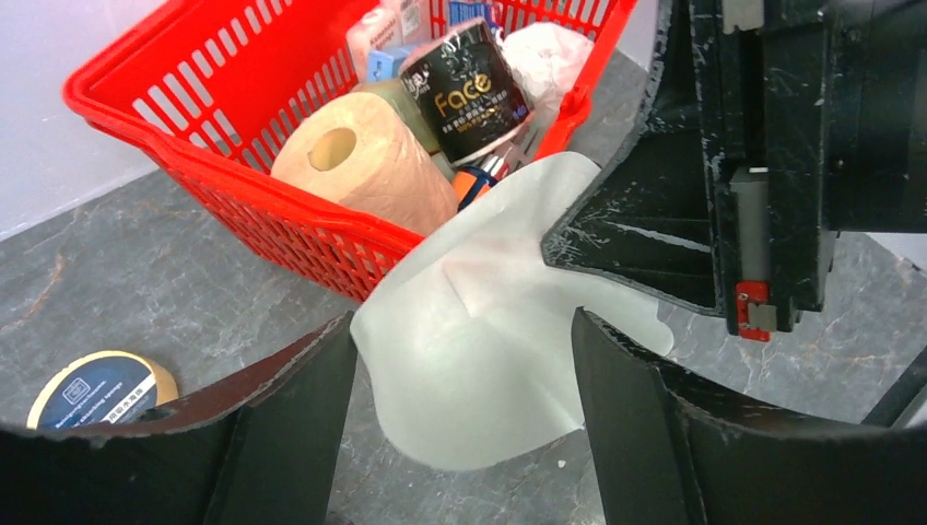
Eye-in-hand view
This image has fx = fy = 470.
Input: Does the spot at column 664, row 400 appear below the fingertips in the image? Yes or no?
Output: yes
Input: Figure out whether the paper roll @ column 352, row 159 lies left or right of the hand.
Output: left
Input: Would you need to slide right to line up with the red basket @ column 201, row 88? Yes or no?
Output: no
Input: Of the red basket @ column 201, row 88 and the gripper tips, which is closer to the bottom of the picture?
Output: the gripper tips
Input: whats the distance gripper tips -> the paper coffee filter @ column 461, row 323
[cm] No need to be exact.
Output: approx. 3 cm
